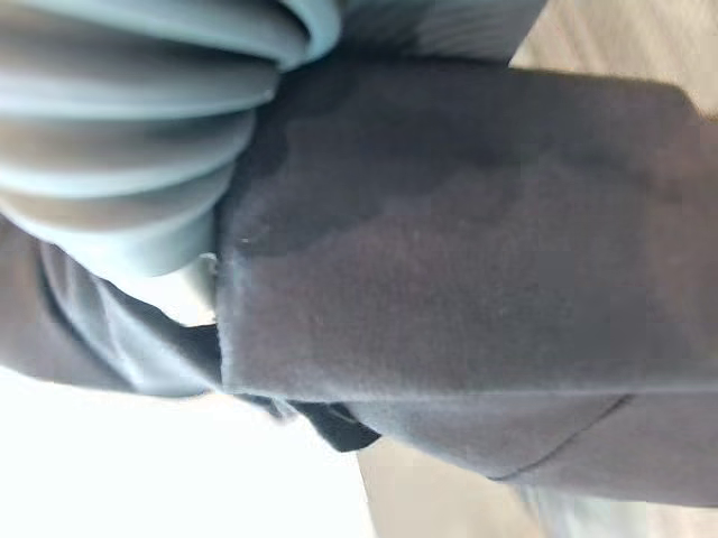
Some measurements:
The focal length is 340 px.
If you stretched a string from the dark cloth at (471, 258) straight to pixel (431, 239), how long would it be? 0.008 m
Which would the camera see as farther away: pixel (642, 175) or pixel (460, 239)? Pixel (642, 175)
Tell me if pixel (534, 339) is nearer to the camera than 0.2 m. Yes
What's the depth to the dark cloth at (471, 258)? 0.062 m
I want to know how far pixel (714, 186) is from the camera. 0.083 m
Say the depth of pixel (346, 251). 0.060 m
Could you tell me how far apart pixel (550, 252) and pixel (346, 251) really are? 0.045 m
